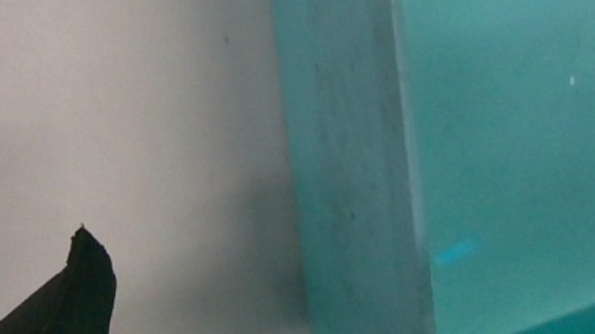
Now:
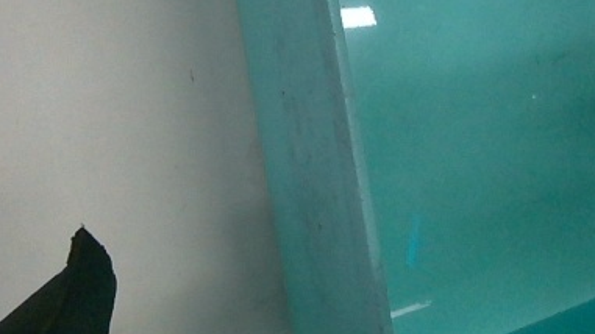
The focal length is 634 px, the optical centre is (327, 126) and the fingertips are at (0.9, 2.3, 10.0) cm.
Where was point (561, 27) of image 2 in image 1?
out of view
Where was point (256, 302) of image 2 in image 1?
[271, 287]
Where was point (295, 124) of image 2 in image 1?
[330, 102]
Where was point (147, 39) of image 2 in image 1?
out of view
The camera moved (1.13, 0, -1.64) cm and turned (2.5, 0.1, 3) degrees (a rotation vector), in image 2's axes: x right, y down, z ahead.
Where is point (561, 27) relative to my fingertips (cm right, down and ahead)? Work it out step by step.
In image 1: out of view, so can't triangulate
Depth by eye ≈ 31.8 cm
Right of the camera = (x − centre x) × depth ÷ focal length = (561 − 327) × 31.8 ÷ 634 = 11.7 cm
Down from the camera = (y − centre y) × depth ÷ focal length = (27 − 126) × 31.8 ÷ 634 = -5.0 cm
Offset = (right, down, depth) − fingertips = (11.7, -5.0, 31.8) − (0.9, 2.3, 10.0) = (10.8, -7.3, 21.8) cm
Between the fingers? no
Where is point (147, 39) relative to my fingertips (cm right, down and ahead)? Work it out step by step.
In image 1: out of view, so can't triangulate
Depth by eye ≈ 23.3 cm
Right of the camera = (x − centre x) × depth ÷ focal length = (147 − 327) × 23.3 ÷ 634 = -6.6 cm
Down from the camera = (y − centre y) × depth ÷ focal length = (39 − 126) × 23.3 ÷ 634 = -3.2 cm
Offset = (right, down, depth) − fingertips = (-6.6, -3.2, 23.3) − (0.9, 2.3, 10.0) = (-7.5, -5.5, 13.3) cm
Between the fingers? no
